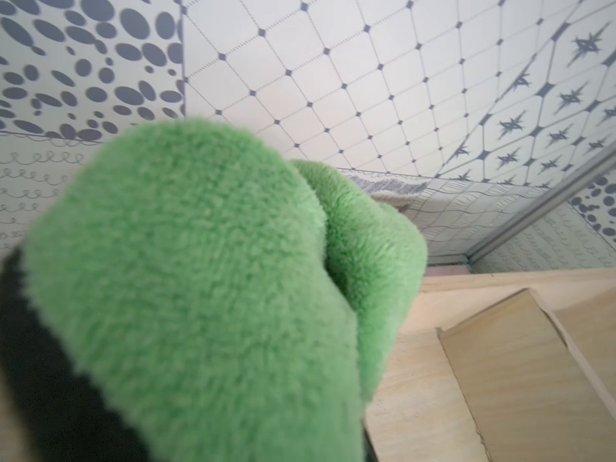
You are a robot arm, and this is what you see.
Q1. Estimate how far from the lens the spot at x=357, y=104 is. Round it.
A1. 33 centimeters.

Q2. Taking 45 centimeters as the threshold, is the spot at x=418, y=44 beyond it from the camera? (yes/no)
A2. no

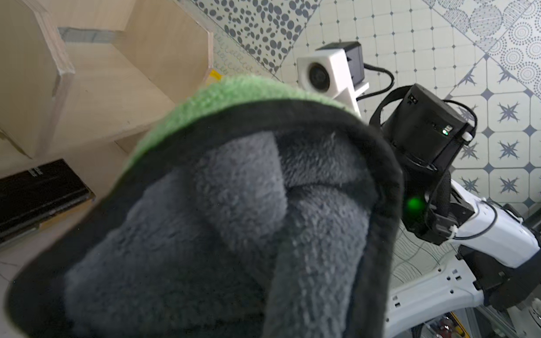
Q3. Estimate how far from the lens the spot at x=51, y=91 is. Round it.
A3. 25 centimeters.

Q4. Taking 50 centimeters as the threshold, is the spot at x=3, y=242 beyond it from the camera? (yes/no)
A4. no

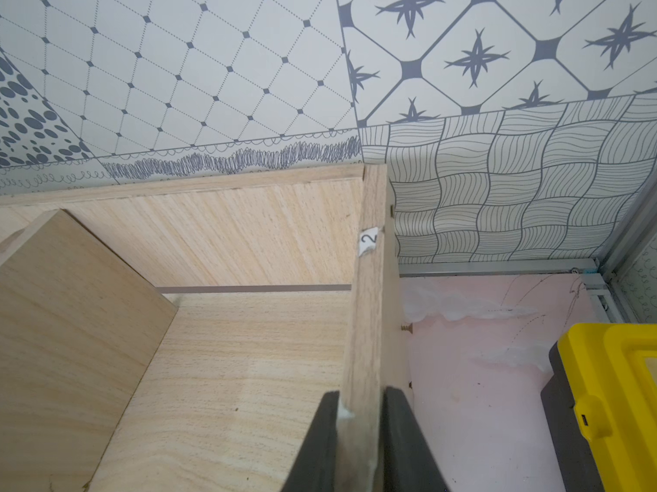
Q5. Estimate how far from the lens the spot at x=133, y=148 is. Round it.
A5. 46 centimeters.

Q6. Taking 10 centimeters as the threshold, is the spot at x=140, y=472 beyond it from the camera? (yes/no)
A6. yes

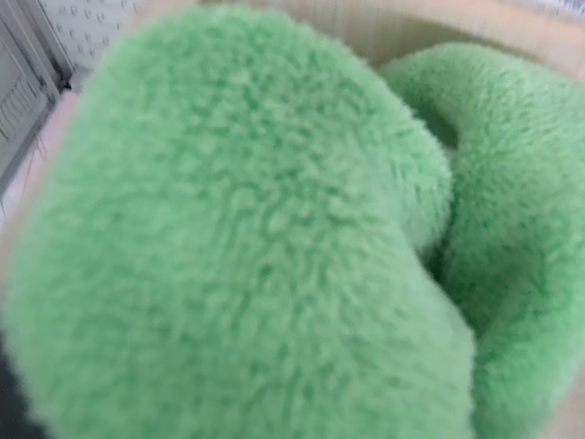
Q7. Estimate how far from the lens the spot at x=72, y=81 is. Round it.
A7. 57 centimeters.

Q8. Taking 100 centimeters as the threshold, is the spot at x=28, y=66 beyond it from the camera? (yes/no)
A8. no

